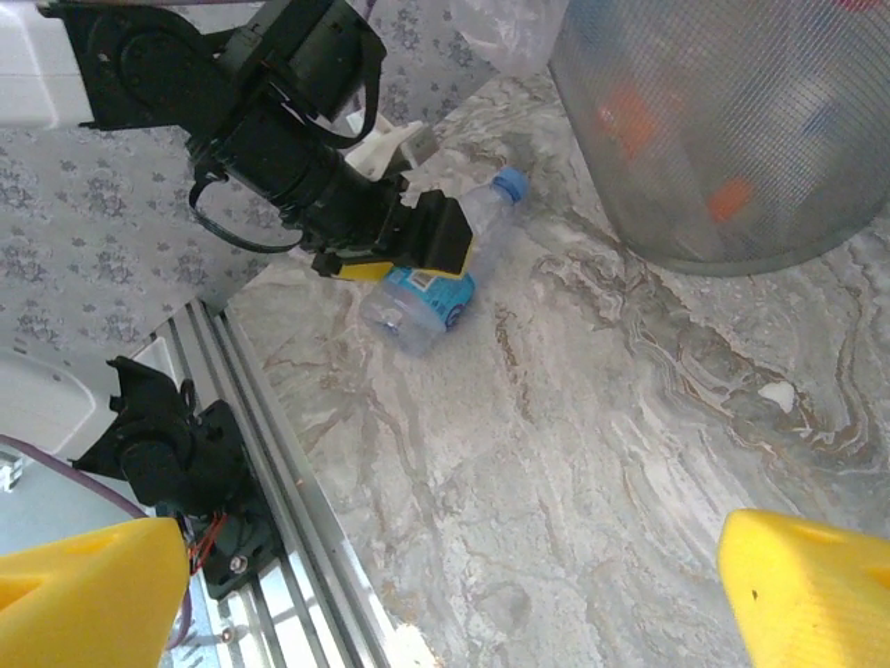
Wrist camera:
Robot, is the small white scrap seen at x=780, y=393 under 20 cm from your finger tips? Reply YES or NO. NO
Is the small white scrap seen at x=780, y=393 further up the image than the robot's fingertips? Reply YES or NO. YES
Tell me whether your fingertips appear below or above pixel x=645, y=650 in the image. above
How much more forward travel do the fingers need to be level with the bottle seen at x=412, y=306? approximately 34 cm
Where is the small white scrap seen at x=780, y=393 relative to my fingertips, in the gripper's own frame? 21 cm to the right, 11 cm down, 22 cm forward
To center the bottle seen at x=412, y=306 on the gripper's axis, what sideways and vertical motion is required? 3 cm to the left, 10 cm down
